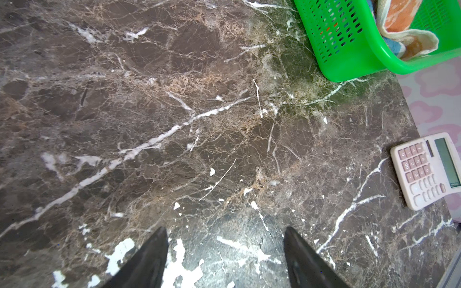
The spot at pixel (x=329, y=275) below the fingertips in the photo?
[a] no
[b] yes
[b] yes
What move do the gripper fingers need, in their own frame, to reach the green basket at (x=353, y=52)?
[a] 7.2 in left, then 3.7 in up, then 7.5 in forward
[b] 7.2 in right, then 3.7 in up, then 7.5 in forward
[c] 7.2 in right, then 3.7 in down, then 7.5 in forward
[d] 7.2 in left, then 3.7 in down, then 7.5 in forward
[b] 7.2 in right, then 3.7 in up, then 7.5 in forward
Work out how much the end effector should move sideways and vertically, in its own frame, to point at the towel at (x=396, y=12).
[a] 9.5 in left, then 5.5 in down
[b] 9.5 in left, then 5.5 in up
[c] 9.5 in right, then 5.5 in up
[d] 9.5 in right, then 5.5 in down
[c] 9.5 in right, then 5.5 in up
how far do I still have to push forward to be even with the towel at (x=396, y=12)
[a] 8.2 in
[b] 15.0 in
[a] 8.2 in
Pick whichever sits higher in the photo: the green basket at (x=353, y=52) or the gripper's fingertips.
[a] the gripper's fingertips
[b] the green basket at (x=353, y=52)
[b] the green basket at (x=353, y=52)
